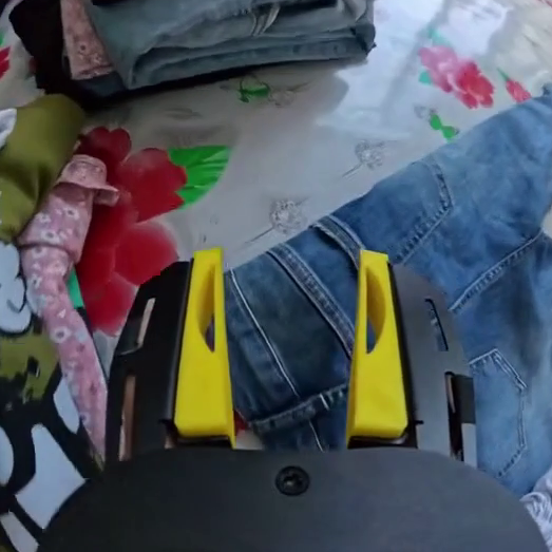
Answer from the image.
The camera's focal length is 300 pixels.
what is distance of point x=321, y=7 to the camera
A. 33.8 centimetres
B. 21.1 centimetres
B
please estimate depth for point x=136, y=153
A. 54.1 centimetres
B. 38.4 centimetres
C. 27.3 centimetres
C
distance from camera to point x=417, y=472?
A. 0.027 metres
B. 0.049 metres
B
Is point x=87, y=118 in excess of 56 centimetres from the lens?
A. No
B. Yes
A
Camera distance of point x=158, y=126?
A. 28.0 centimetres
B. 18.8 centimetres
A
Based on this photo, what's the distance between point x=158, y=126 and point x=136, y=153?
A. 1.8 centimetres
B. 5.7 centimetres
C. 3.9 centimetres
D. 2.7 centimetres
C
